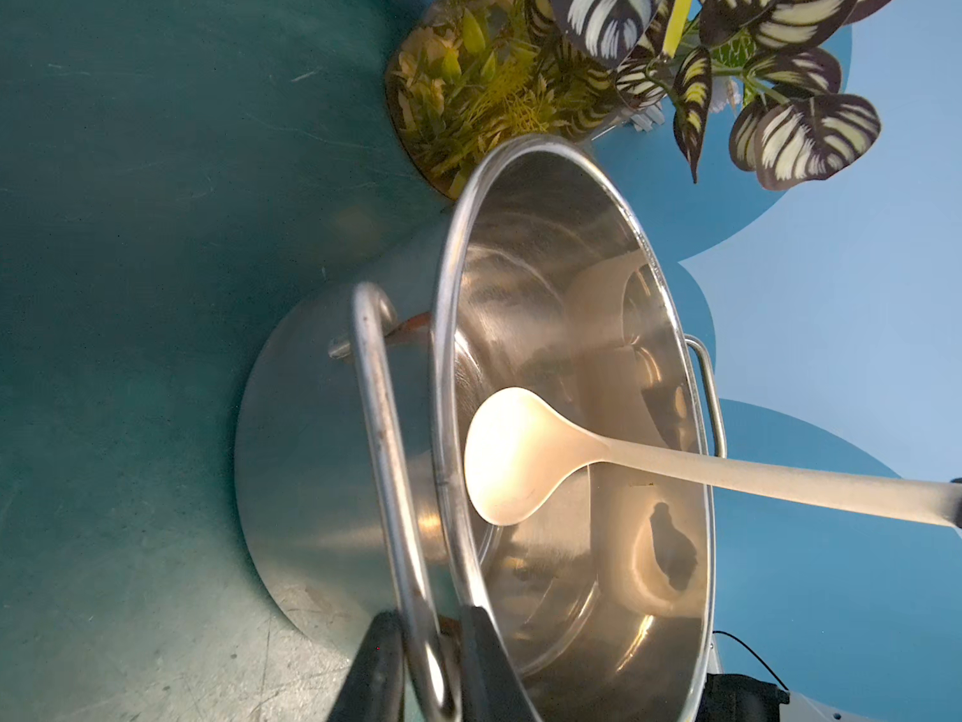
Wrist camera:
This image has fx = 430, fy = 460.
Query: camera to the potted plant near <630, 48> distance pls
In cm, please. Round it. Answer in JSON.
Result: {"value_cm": 19}
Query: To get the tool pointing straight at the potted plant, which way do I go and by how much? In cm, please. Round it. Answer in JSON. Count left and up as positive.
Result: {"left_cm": -9, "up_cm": 12}
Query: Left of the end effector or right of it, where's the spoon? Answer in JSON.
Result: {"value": "right"}
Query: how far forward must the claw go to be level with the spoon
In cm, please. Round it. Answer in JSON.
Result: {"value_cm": 16}
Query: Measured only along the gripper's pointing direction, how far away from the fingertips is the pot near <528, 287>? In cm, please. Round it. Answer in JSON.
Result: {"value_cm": 21}
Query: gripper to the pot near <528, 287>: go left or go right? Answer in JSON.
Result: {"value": "right"}
